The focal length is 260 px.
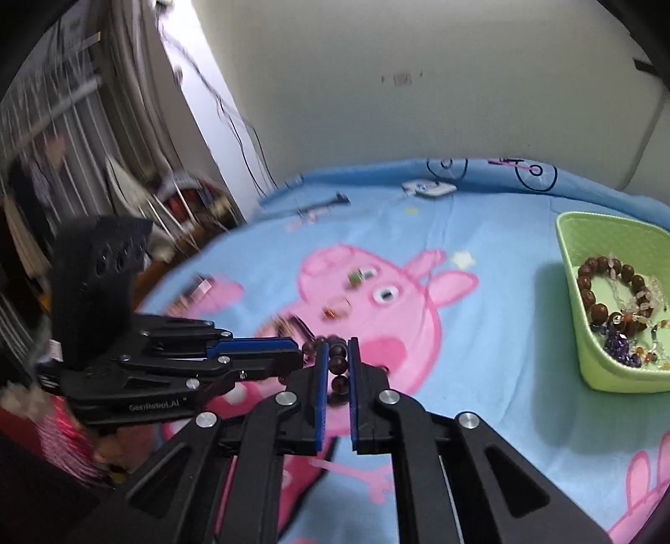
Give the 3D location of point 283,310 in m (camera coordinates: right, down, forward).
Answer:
(-0.059, 0.030, 0.284)

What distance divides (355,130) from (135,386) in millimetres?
546

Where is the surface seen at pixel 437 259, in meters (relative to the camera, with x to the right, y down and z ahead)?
(0.107, -0.026, 0.257)

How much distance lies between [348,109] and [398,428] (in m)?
0.545

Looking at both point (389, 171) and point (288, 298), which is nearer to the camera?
point (288, 298)

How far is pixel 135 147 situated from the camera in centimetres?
116.9

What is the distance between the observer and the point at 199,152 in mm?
674

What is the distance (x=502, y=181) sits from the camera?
30.5 centimetres

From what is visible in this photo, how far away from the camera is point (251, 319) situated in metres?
0.290

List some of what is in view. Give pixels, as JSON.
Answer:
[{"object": "tub", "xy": [586, 335]}, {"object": "string", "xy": [338, 365]}, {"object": "large brown bead bracelet", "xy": [607, 289]}]

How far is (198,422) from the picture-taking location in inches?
2.49

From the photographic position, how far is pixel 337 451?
0.468ft

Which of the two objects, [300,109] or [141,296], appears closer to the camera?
[300,109]

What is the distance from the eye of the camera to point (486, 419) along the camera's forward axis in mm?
121

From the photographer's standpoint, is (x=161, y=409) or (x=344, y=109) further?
(x=344, y=109)

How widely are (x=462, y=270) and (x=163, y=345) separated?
0.863 ft

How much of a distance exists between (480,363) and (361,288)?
14.5 cm

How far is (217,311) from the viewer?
13.05 inches
